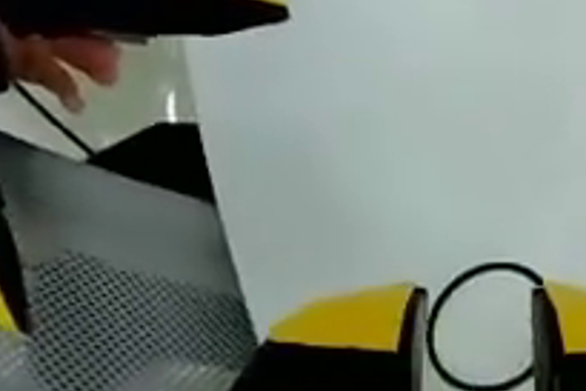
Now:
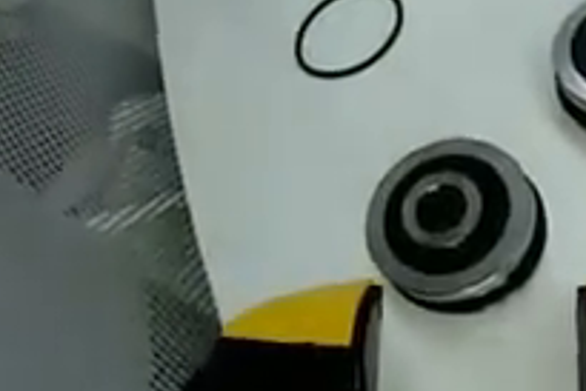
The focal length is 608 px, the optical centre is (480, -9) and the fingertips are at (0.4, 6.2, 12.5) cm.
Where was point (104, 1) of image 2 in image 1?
[154, 236]
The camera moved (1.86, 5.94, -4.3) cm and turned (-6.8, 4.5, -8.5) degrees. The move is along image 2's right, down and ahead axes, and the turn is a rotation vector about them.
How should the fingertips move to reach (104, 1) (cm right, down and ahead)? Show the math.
In image 1: (154, 236)
Lens distortion: too large to triangulate
Depth by eye: about 27.6 cm
Right of the camera: about -19.8 cm
Down from the camera: about 0.5 cm
Offset = (right, down, depth) - fingertips = (-19.8, 0.5, 27.6) - (0.4, 6.2, 12.5) = (-20.2, -5.7, 15.1) cm
Is that point where the fingertips would close? no
